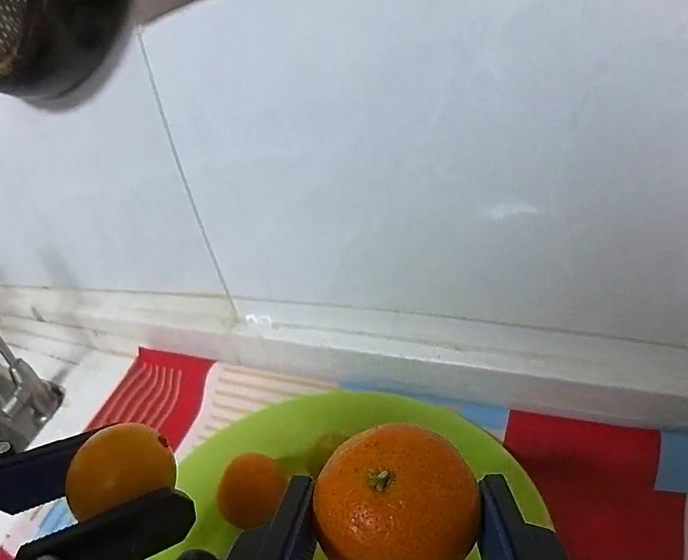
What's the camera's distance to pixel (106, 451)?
approximately 4.8 inches
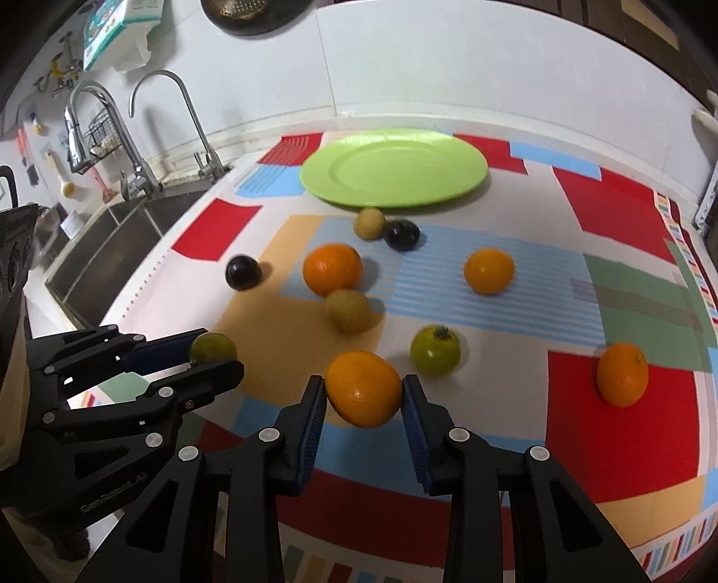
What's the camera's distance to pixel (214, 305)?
approximately 8.2 inches
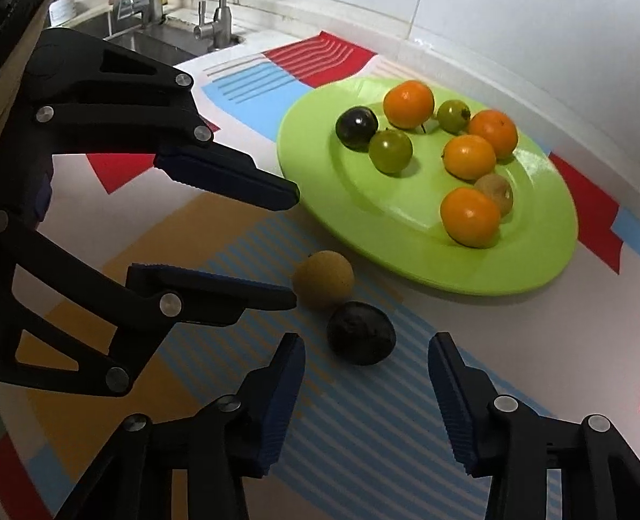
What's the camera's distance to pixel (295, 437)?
approximately 4.6 inches
